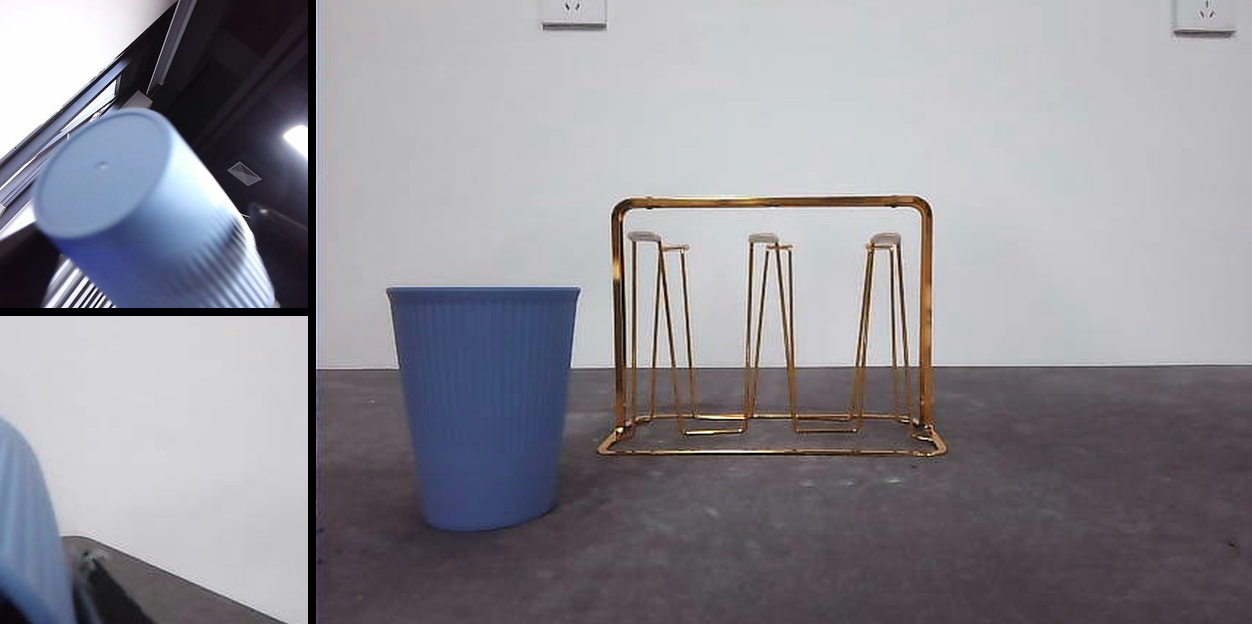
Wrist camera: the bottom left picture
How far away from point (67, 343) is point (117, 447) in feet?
0.59

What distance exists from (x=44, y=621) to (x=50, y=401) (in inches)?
38.62

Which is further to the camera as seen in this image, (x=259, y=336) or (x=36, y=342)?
(x=36, y=342)

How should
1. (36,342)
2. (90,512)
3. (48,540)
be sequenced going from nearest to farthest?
(48,540), (36,342), (90,512)

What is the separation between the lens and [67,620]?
0.308ft

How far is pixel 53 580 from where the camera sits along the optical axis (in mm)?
101

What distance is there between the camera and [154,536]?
101.7 centimetres

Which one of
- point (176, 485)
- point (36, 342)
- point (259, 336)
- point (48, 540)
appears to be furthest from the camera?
point (36, 342)

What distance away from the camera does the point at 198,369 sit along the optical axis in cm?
85.5

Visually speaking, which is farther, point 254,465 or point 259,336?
point 254,465

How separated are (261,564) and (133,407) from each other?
285 mm

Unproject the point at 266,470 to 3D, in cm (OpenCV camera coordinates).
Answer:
(14.3, 0.0, 85.0)

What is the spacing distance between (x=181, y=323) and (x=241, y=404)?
133 mm

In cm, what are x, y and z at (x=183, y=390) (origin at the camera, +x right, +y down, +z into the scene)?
(4.0, -10.9, 88.2)

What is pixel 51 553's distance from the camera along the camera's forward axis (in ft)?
0.38

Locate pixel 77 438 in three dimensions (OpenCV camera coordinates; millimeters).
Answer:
(-125, -51, 1038)

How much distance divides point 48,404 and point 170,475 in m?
0.25

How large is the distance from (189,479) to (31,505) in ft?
2.65

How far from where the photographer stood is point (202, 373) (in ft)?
2.81

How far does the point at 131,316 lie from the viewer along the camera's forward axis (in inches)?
34.98

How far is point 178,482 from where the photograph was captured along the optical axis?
0.95 metres

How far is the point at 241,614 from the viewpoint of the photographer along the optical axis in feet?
3.06
